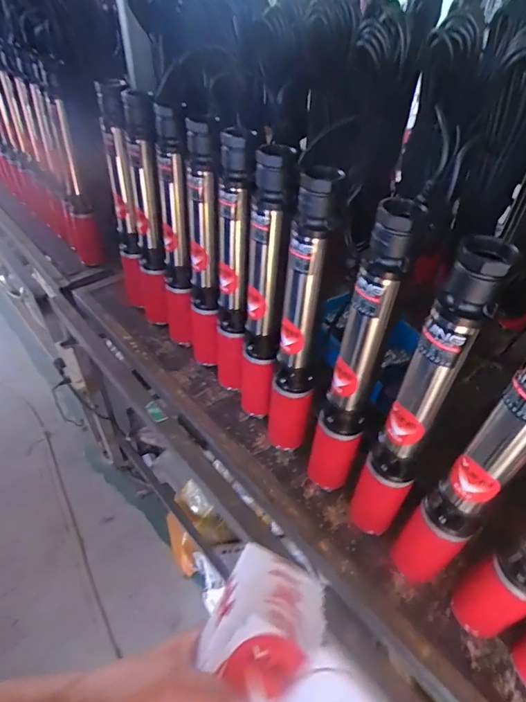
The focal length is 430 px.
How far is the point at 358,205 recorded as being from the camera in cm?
74.9

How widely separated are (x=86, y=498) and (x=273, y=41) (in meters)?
1.60

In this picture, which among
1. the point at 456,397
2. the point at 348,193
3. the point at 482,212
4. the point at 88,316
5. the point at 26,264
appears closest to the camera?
the point at 482,212

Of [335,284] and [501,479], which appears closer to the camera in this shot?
[501,479]

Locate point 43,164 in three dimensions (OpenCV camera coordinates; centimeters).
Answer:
(-77.9, -66.3, 151.5)

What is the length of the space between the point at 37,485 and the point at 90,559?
41.3cm

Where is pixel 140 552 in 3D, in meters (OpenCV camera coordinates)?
(-0.432, 0.707, 1.498)

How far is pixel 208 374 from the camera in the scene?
1.02m

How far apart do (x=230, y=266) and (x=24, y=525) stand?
1.43 meters

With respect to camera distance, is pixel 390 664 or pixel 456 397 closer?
pixel 390 664

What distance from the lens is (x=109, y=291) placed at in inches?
48.69

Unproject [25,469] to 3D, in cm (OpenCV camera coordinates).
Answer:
(-99.6, 49.7, 178.7)

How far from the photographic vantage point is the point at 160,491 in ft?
4.92

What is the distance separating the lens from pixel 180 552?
1445mm

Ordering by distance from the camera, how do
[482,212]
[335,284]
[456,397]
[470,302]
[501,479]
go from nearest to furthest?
[470,302], [501,479], [482,212], [335,284], [456,397]

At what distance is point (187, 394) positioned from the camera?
974mm

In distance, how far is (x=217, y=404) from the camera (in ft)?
3.09

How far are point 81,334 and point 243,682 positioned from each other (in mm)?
1055

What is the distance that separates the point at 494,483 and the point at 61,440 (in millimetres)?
1721

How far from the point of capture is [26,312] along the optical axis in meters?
2.30

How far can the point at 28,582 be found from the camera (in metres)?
1.45

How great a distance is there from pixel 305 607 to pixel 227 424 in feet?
1.89

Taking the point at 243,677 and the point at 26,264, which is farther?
the point at 26,264
